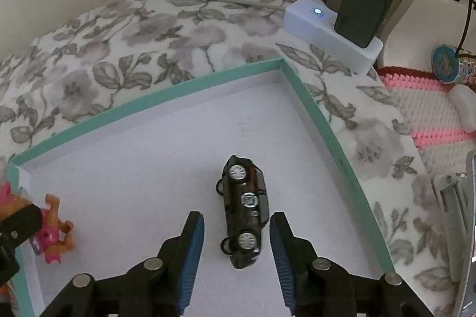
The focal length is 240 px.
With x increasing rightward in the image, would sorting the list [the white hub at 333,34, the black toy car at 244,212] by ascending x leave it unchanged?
no
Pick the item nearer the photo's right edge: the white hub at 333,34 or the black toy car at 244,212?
the white hub
